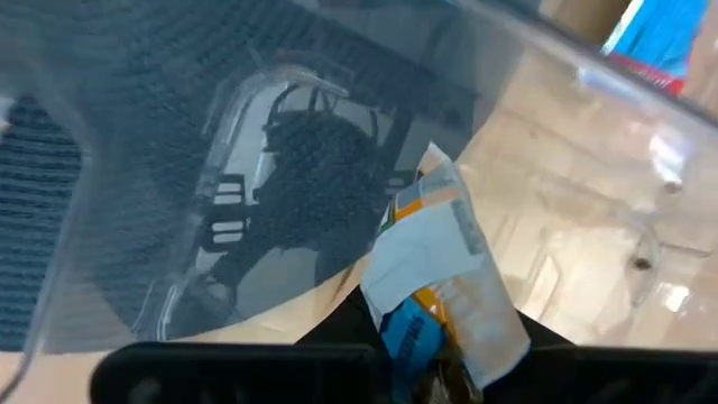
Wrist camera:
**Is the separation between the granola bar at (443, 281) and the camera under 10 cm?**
Yes

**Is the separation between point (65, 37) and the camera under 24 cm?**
Yes

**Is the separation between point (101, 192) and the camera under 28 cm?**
Yes

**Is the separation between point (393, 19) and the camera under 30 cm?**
Yes

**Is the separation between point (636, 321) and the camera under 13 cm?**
No

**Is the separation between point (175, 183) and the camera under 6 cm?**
No

